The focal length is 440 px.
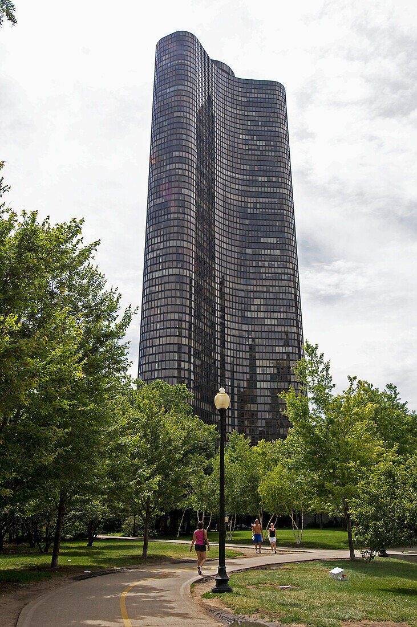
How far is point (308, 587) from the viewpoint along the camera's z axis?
45.1ft

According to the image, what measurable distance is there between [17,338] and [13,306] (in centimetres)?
87

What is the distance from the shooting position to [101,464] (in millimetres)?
18094

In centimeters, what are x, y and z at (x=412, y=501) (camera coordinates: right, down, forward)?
(627, 581, 1362)

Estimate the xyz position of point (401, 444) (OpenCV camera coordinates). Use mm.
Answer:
(16995, 11555, 38875)

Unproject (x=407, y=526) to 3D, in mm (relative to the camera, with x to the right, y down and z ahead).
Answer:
(5964, 6401, 13289)

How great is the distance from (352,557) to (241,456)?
95.3 feet

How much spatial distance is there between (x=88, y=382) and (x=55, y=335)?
13.2 ft

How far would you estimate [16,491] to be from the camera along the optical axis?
14.0 m

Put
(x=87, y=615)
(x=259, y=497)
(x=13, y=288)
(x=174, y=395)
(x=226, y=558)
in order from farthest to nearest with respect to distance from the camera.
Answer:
1. (x=174, y=395)
2. (x=259, y=497)
3. (x=226, y=558)
4. (x=13, y=288)
5. (x=87, y=615)

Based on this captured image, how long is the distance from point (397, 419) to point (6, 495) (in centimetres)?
3536

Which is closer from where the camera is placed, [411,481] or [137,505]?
[411,481]

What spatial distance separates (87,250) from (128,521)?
41238 millimetres

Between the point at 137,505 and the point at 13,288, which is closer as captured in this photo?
the point at 13,288

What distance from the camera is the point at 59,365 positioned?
12.0m

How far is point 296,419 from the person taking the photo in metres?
23.6

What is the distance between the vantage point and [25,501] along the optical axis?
14.8 m

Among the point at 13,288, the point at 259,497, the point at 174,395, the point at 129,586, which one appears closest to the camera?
the point at 13,288

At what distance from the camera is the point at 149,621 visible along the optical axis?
9461 millimetres

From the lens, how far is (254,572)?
17.9m

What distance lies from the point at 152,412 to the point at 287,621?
18782 mm

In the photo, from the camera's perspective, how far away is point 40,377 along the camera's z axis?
37.8 feet

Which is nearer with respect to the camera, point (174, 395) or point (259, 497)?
point (259, 497)
